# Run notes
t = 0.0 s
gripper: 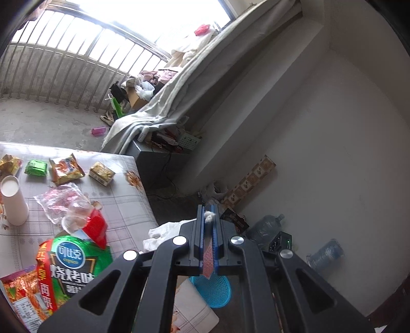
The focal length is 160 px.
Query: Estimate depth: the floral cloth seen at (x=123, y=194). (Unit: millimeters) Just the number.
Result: 438
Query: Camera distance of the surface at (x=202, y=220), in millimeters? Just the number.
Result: 100
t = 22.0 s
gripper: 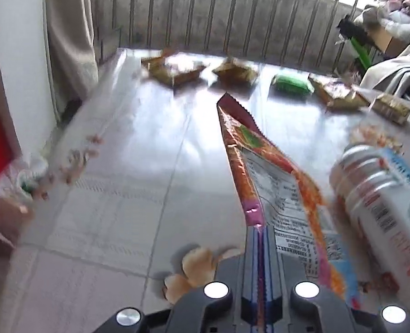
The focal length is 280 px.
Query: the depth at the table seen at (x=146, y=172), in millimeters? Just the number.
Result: 295
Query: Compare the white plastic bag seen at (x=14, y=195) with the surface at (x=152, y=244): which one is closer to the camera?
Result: surface at (x=152, y=244)
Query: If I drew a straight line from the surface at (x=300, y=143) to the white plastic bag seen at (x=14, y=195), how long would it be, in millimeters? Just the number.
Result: 853
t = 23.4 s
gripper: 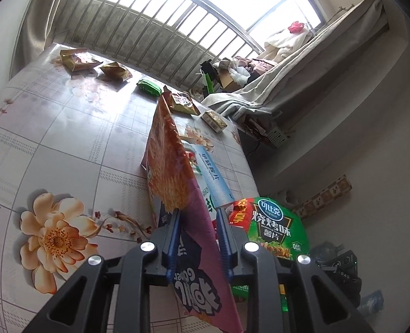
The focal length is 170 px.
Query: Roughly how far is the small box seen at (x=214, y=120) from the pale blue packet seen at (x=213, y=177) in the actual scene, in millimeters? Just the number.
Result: 254
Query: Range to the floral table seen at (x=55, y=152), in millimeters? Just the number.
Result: 164
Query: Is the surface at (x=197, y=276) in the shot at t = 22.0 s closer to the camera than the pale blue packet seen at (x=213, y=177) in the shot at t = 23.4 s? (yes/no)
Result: Yes
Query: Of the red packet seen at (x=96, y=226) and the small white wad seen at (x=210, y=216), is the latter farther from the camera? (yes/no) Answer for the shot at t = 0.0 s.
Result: No
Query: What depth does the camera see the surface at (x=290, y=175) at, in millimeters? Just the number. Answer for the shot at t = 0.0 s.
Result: 1561
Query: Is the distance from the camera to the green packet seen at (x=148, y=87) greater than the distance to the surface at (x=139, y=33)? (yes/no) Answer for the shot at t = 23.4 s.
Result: No
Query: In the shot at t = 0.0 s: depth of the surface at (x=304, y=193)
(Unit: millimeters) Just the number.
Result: 1475
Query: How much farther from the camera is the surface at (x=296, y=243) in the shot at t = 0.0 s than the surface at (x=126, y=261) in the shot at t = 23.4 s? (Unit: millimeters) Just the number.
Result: 1433
